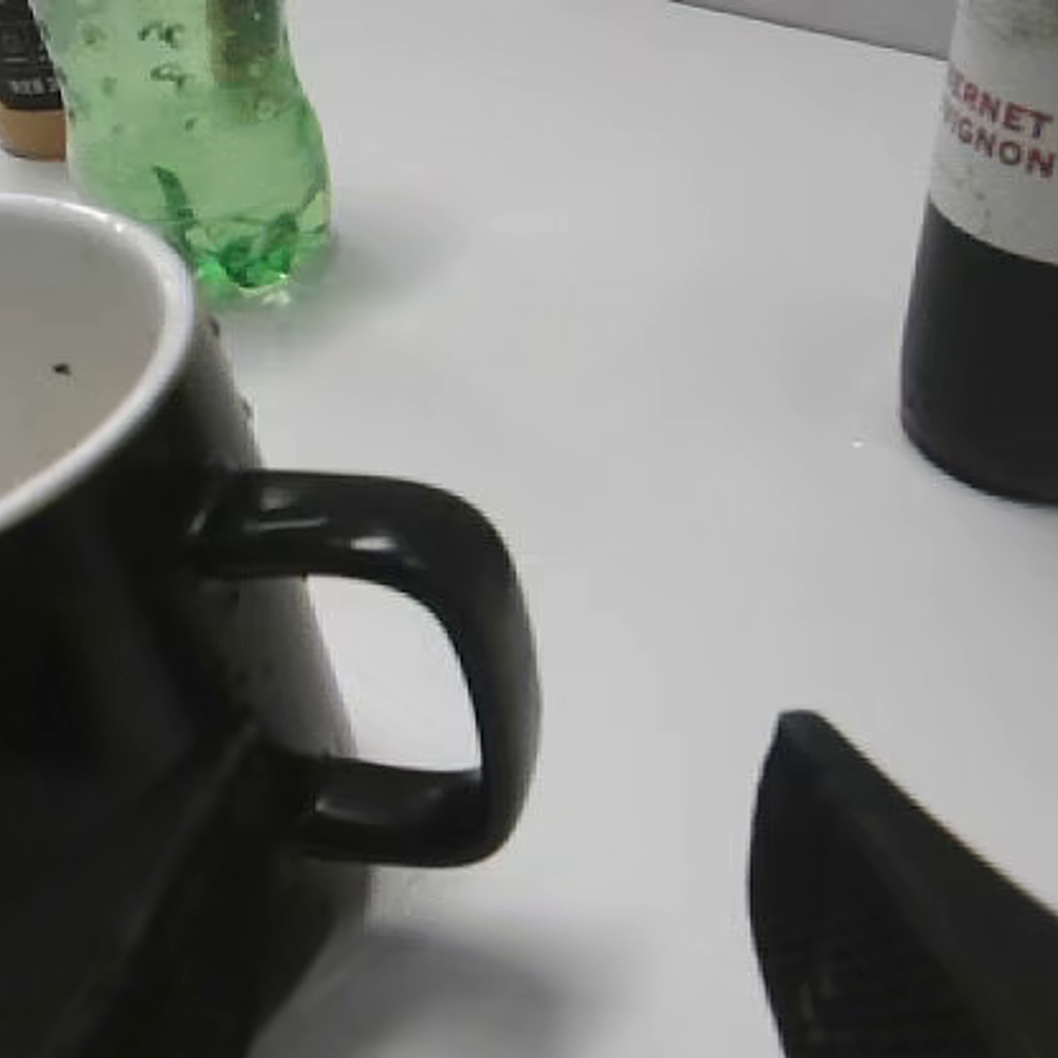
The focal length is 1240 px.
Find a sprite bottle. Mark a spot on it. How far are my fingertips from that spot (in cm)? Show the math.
Where the fingertips would meet: at (517, 826), depth ≈ 12.1 cm
Sprite bottle: at (194, 133), depth ≈ 28.1 cm
Ahead = object depth - fingertip depth = 28.1 - 12.1 = 16.0 cm
Right of the fingertips ≈ -7.4 cm
Down from the fingertips ≈ -12.2 cm
Distance = sqrt(ahead^2 + right^2 + down^2) = sqrt(16.0^2 + (-7.4)^2 + (-12.2)^2) = 21.4 cm
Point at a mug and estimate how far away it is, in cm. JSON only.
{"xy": [11, 560], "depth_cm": 10.3}
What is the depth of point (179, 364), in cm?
12.1
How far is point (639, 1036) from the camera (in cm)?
15.7
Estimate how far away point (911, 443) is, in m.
0.24
